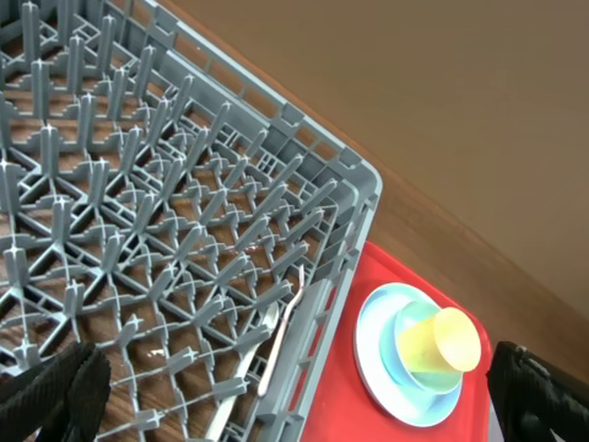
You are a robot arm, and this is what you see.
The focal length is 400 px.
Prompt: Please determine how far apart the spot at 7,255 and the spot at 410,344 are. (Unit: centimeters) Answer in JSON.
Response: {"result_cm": 43}

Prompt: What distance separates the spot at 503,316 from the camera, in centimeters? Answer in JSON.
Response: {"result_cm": 68}

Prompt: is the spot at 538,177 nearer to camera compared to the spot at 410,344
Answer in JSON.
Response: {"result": false}

